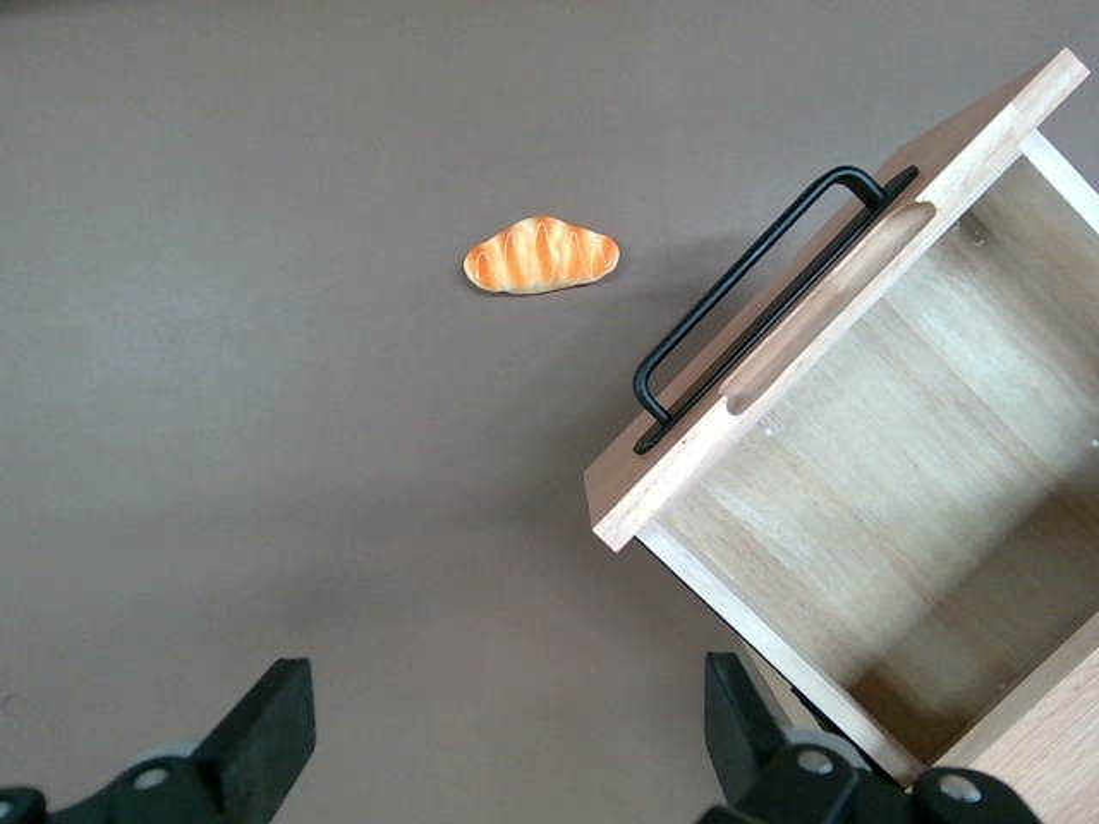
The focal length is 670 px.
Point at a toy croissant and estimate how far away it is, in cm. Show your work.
Position in the image: (543, 253)
Edges: (467, 254), (619, 254)
Apparent size = 619 - 467 = 152 px
True size ≈ 13.4 cm
Distance = focal length * true size / apparent size = 670 * 13.4 / 152 = 59.1 cm
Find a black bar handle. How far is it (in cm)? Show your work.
Position in the image: (876, 196)
Edges: (644, 408), (868, 175)
Apparent size = sqrt((868 - 644)^2 + (408 - 175)^2) = 323 px
True size ≈ 16.4 cm
Distance = focal length * true size / apparent size = 670 * 16.4 / 323 = 34.0 cm
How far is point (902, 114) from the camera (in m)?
0.594
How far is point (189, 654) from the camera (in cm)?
64.3
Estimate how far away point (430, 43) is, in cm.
59.0
